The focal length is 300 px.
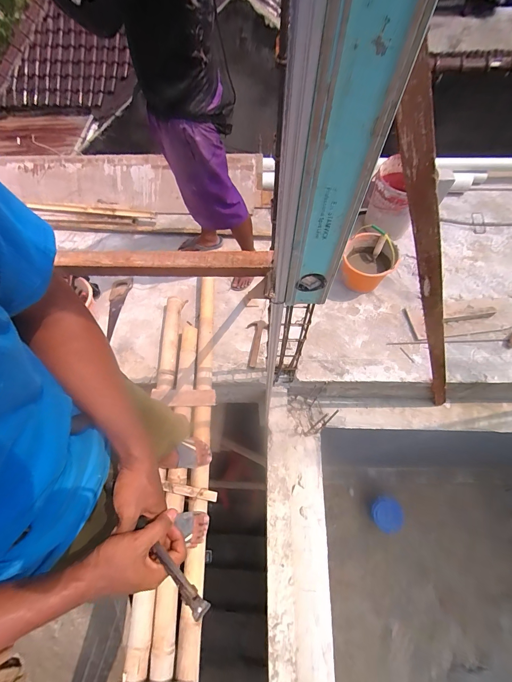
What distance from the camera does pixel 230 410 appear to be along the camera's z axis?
2322 mm

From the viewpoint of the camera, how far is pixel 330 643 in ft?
4.493

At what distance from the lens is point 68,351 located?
0.367 m

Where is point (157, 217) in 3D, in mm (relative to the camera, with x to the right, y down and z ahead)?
(-679, -851, 2054)

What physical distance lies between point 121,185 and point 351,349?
185.5cm

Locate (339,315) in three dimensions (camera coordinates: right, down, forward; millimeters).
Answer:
(475, -144, 1702)

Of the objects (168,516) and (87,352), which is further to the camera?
(168,516)

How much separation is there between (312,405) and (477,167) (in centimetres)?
203.5

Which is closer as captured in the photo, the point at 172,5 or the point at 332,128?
the point at 332,128

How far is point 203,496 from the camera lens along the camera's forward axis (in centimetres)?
123.1

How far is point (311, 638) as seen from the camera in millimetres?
1354

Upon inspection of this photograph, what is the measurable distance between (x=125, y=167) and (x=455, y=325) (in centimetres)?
228.2

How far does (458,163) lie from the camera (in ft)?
6.841

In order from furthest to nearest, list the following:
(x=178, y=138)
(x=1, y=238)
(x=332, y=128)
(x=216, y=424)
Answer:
(x=216, y=424) → (x=178, y=138) → (x=1, y=238) → (x=332, y=128)

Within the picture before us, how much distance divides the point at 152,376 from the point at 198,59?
1251 mm

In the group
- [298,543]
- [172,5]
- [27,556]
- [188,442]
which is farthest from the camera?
[298,543]

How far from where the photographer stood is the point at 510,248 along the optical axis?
1.917 m

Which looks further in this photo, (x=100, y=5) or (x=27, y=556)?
(x=100, y=5)

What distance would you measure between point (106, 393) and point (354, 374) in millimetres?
1342

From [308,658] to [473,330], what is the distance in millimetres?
1769

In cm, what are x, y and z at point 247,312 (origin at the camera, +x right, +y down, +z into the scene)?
(-4.7, -16.3, 170.7)

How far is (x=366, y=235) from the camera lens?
168.7 cm

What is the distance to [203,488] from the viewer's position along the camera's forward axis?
125.2 cm
